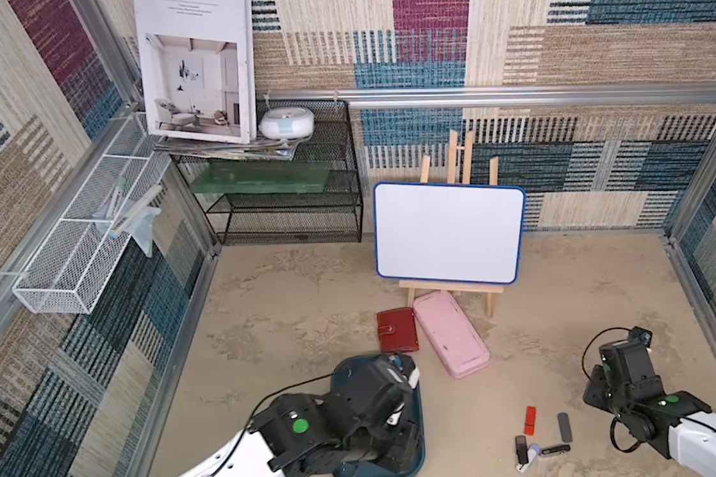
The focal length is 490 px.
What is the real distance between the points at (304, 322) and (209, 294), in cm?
24.3
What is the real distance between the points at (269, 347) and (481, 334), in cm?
45.3
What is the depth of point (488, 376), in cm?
98.3
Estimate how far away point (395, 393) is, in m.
0.552
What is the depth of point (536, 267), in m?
1.201
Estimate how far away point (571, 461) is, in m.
0.877
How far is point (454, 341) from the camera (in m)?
1.002
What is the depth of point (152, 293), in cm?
101.4
